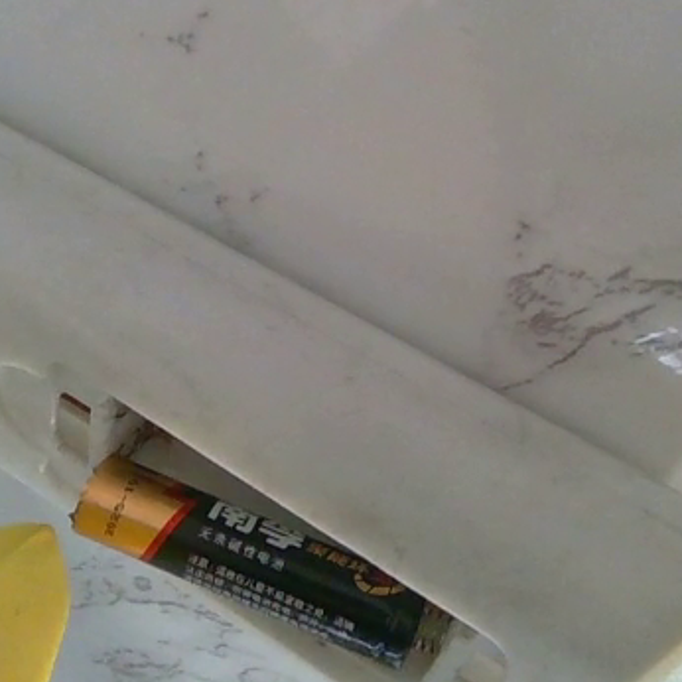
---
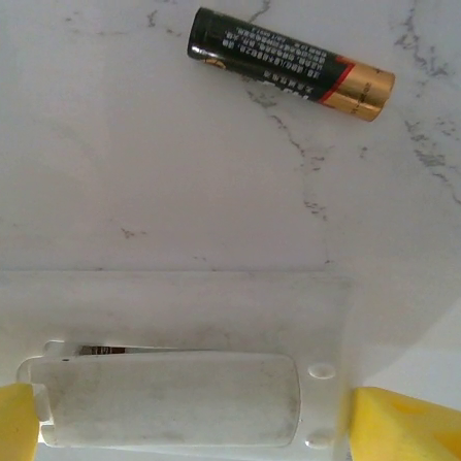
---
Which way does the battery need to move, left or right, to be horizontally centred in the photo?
left
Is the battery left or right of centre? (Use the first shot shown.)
left
